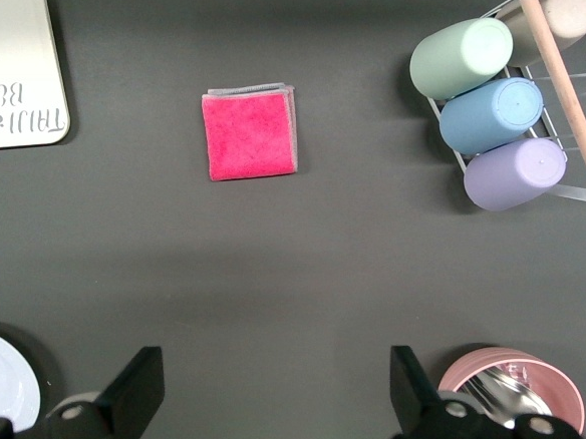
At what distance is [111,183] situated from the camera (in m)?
0.562

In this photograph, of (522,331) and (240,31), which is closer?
(240,31)

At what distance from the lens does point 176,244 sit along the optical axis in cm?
57.7

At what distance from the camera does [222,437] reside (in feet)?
2.078

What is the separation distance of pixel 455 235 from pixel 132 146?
18.91 inches

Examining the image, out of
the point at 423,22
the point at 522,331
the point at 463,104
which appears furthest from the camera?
the point at 522,331

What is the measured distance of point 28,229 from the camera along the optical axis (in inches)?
22.80

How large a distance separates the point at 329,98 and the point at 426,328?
0.372 metres

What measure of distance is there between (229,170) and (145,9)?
240 millimetres

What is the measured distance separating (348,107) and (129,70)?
0.304 meters

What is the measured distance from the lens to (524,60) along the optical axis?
442mm

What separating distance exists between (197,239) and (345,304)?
0.243 meters

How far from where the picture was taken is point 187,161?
1.813 ft

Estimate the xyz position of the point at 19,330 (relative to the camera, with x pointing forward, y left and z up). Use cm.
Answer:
(61.1, 43.4, -17.6)

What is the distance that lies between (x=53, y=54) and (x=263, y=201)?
346 millimetres

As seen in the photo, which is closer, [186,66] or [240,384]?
[186,66]

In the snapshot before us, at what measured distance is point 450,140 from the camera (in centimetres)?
46.9

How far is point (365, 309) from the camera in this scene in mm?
589

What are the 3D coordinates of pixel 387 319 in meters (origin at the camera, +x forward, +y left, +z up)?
(0.590, -0.145, -0.153)

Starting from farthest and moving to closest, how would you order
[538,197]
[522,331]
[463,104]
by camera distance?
[522,331]
[538,197]
[463,104]

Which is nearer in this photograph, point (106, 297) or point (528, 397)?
point (528, 397)

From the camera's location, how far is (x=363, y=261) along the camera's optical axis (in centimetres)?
57.5

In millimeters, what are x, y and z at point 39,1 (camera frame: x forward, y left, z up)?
(512, 334, 288)
